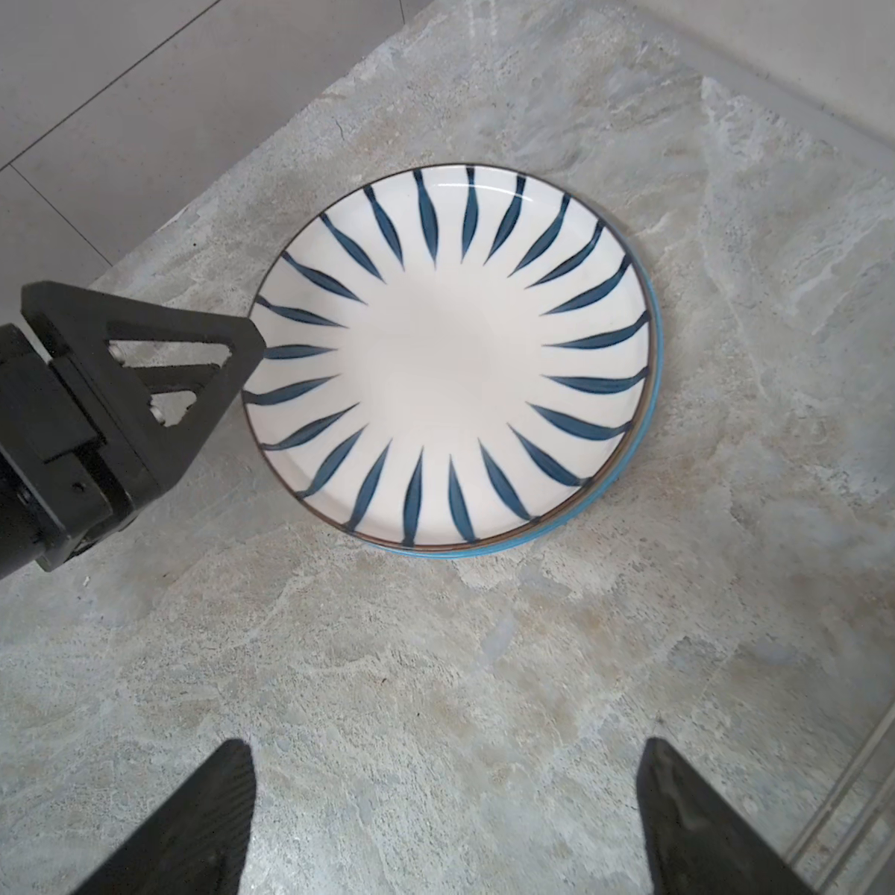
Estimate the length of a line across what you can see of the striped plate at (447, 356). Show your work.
Real span ~ 20.5 cm
Edges: (436, 556), (472, 163)
Apparent span = sqrt((472 - 436)**2 + (556 - 163)**2) = 395 px
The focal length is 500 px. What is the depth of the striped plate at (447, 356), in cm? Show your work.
Distance = focal length * real span / apparent span = 500 * 20.5 / 395 = 25.9 cm
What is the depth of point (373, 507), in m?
0.236
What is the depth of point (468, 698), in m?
0.223
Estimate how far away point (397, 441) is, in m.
0.247
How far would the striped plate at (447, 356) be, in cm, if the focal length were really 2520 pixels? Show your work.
Distance = focal length * real span / apparent span = 2520 * 20.5 / 395 = 130.8 cm
